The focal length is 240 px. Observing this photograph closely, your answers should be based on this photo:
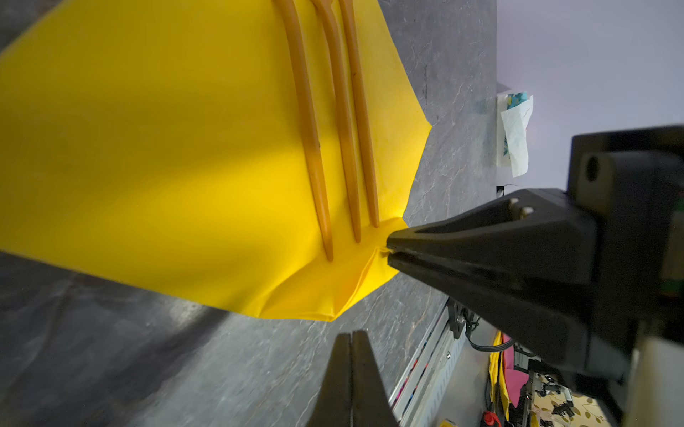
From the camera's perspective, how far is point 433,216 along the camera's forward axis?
0.274m

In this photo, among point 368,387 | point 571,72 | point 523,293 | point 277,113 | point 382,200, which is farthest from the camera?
point 571,72

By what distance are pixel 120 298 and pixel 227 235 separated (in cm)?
3.7

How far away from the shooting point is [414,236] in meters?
0.123

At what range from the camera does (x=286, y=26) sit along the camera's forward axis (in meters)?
0.115

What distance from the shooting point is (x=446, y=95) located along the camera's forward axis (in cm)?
28.2

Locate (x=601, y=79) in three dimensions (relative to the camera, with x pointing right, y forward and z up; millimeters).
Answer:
(470, 443, 227)

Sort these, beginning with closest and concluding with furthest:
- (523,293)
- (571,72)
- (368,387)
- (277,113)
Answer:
(368,387) → (523,293) → (277,113) → (571,72)

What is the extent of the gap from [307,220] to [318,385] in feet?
0.253

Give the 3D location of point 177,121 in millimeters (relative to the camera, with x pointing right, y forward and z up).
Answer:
(-61, 86, 30)

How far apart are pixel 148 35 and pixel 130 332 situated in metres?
0.093

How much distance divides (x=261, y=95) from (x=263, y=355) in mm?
117

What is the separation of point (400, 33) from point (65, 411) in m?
0.263

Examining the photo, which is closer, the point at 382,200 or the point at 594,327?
the point at 594,327

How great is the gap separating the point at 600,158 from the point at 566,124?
582 mm

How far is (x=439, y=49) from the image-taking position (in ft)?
0.848

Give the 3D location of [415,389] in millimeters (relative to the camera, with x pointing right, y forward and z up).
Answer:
(76, 266, -186)

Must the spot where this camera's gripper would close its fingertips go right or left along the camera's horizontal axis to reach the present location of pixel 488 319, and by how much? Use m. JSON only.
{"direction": "right", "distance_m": 0.059}

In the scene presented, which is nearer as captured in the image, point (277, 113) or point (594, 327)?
point (594, 327)

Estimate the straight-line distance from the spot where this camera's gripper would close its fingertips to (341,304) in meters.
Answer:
0.029

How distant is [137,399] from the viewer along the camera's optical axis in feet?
0.276

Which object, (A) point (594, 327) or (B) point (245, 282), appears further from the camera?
(B) point (245, 282)

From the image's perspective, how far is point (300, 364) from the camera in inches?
5.48

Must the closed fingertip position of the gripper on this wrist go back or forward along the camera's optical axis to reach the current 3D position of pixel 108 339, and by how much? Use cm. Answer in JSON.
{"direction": "back", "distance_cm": 1.7}

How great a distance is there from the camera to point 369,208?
0.177 meters

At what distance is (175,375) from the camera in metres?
0.092

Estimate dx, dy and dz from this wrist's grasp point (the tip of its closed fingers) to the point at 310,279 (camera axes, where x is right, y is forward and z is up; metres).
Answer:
(-0.019, 0.039, 0.015)
